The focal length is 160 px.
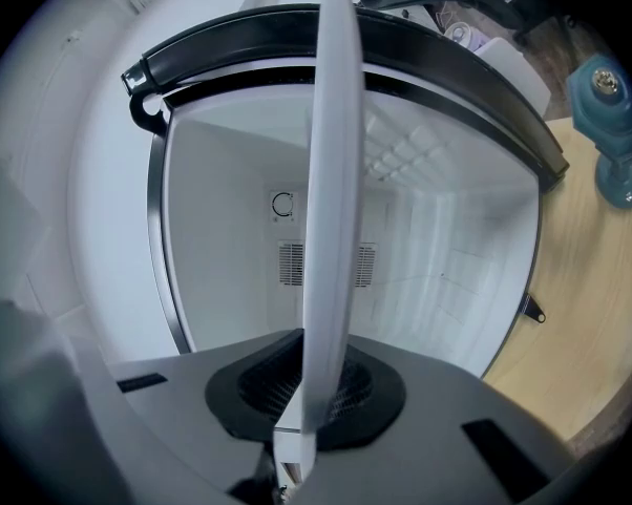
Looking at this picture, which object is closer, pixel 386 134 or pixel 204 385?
pixel 204 385

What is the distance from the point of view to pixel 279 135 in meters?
0.12

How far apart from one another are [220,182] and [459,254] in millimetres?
402

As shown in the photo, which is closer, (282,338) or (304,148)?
(282,338)

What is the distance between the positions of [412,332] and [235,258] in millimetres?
422

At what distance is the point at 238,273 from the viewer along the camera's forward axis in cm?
20.1

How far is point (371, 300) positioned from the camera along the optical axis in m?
0.33

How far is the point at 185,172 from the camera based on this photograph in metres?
0.10

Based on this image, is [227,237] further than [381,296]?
No

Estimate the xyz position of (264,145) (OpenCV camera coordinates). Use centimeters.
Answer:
(-5.3, -11.1, 14.2)

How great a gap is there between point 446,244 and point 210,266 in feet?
1.32

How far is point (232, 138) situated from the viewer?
12.0 centimetres

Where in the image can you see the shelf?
(330, 179)

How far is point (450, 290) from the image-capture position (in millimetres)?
263

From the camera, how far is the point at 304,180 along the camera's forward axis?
27.0cm

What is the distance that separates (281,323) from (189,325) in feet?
0.79

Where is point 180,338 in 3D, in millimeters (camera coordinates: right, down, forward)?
(-132, 84, 113)

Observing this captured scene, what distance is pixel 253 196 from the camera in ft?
0.76
